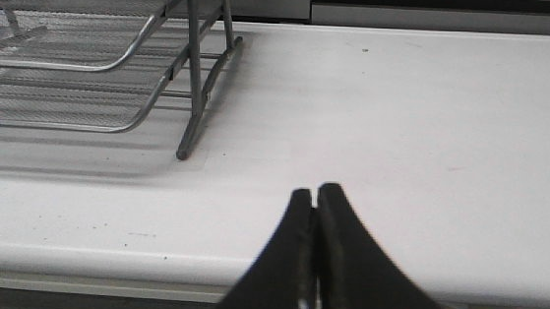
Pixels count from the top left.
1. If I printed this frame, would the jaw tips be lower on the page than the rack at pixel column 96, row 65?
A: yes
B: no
A: yes
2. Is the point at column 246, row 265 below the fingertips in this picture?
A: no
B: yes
B: yes
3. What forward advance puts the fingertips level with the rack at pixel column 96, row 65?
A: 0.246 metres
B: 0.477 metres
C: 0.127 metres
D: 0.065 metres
A: 0.246 metres
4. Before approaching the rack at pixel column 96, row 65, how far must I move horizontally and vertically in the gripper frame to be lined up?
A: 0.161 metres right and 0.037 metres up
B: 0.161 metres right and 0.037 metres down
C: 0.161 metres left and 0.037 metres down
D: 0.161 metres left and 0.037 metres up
C: 0.161 metres left and 0.037 metres down
